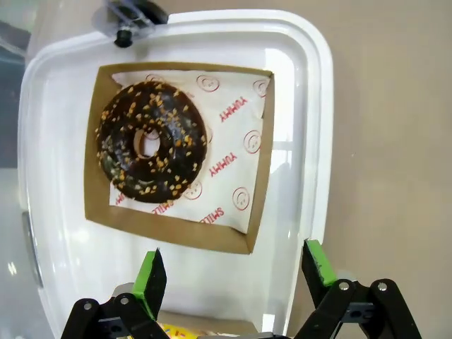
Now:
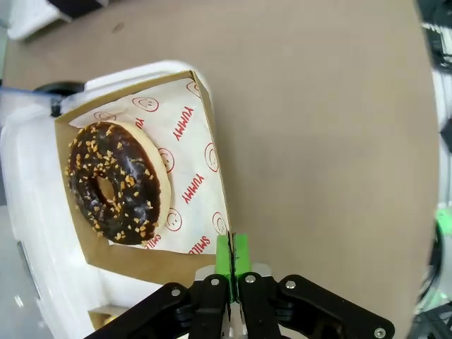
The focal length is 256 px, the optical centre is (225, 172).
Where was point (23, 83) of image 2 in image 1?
[68, 15]
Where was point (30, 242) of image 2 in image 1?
[39, 210]
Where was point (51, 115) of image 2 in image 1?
[115, 43]
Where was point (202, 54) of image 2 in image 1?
[314, 19]
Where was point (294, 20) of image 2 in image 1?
[402, 13]
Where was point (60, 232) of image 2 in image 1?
hidden
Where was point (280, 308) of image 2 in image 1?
on the gripper
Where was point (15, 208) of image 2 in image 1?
[26, 164]
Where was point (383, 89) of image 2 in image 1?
out of view
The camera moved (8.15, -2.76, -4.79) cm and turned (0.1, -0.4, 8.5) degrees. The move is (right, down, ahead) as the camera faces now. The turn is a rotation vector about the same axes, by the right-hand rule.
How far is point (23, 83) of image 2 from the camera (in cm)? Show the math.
Match in image 1: (68, 15)
Lens distortion: too large to triangulate
Estimated depth ~ 26.7 cm
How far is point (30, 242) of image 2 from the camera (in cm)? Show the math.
Match in image 1: (39, 210)
Lens distortion: too large to triangulate
Estimated depth ~ 28.7 cm
